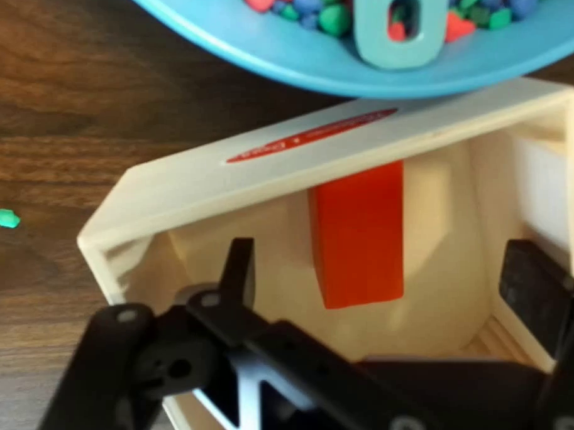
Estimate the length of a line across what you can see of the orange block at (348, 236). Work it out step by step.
Actual span ≈ 3.1 cm
Edges: (313, 240), (403, 231)
Apparent span = sqrt((403 - 313)^2 + (240 - 231)^2) = 90 px
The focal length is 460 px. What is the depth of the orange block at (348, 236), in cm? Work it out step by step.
Distance = focal length * actual span / apparent span = 460 * 3.1 / 90 = 15.8 cm
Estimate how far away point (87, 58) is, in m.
0.158
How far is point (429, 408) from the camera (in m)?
0.082
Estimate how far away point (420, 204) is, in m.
0.186
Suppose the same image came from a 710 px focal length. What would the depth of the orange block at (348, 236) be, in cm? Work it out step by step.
Distance = focal length * actual span / apparent span = 710 * 3.1 / 90 = 24.5 cm
